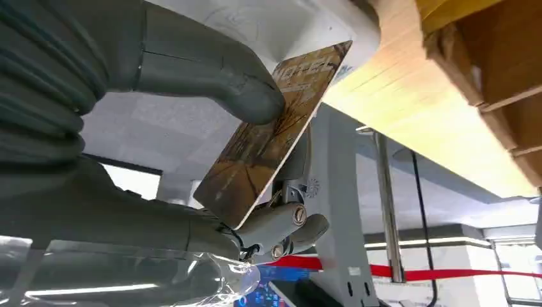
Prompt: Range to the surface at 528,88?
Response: 86 mm.

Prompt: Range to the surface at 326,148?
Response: 1276 mm.

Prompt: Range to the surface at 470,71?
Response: 98 mm.

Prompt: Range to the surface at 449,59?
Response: 88 mm.

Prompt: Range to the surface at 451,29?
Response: 101 mm.

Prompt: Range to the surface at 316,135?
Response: 1359 mm.

